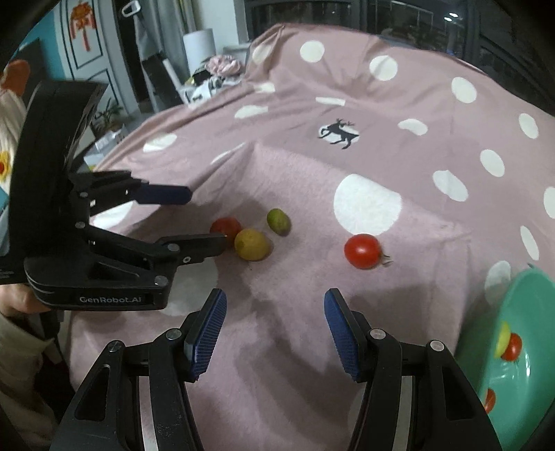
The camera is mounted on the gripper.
> please estimate depth for point (406,295)
14.1cm
> closer one? point (167,287) / point (171,225)
point (167,287)
> Is it the case that point (344,385) is closer to the camera than point (372,289)?
yep
> Depth estimate for point (368,210), please.
19.3cm
> Between point (372,289) and point (167,287), how far is it?
14.7cm
> Point (171,225) and point (344,385): distance?
20.2cm
